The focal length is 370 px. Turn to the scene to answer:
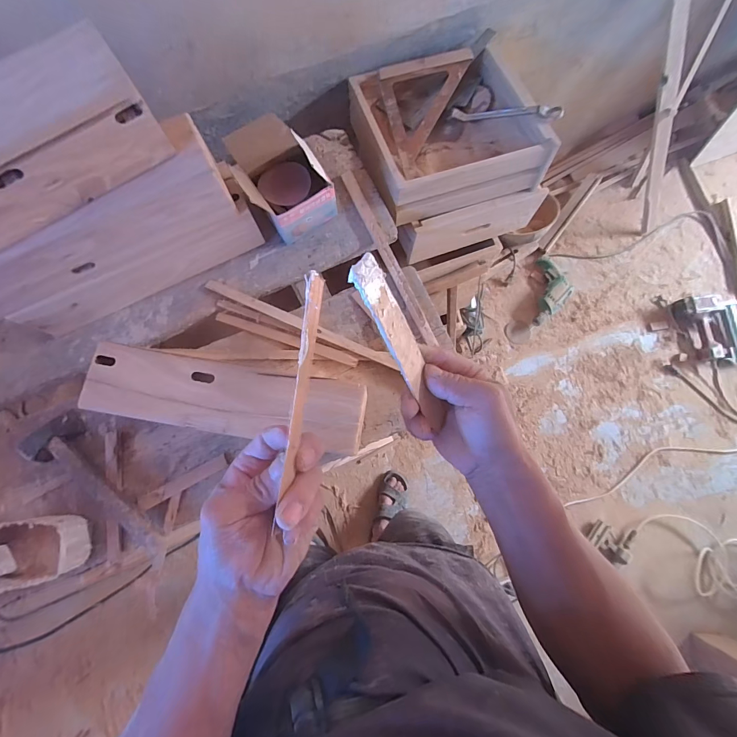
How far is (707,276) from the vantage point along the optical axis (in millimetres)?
1417

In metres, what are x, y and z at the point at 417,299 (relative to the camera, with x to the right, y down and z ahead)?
(0.098, -0.139, 0.745)

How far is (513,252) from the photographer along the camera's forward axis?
1447mm

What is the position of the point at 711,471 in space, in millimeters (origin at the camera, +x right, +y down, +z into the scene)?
(1199, 361, 1298)

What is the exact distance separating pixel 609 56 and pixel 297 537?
161.2 cm

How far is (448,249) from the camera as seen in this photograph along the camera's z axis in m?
0.97

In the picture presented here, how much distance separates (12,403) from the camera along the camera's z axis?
2.450 feet

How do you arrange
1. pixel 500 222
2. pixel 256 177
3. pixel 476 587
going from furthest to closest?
pixel 500 222
pixel 256 177
pixel 476 587

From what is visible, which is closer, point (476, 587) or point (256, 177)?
point (476, 587)

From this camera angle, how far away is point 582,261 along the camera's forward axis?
4.949 feet

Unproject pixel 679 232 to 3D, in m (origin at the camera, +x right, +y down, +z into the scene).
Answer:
(1.234, -0.540, 1.470)

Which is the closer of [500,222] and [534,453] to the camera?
[500,222]

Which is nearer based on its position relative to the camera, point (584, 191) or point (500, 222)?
point (500, 222)

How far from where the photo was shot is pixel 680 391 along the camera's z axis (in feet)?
4.44

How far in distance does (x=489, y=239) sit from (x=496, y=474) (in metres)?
0.82

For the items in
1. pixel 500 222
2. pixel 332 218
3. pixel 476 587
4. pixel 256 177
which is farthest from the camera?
pixel 500 222

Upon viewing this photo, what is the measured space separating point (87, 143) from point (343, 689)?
65.7 centimetres

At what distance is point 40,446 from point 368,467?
3.114 feet

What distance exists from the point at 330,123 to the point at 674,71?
3.277 feet

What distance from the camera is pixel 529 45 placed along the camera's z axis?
37.46 inches

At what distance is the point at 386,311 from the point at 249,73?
808 mm

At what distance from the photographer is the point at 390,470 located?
54.07 inches

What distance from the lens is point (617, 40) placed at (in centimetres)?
109.6
